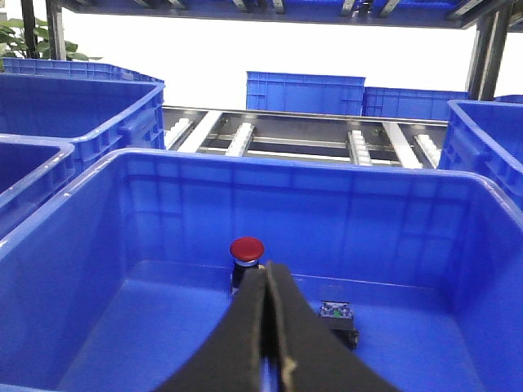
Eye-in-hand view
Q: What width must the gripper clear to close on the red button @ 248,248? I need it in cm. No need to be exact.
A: About 4 cm
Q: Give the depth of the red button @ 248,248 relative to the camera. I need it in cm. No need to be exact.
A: About 44 cm
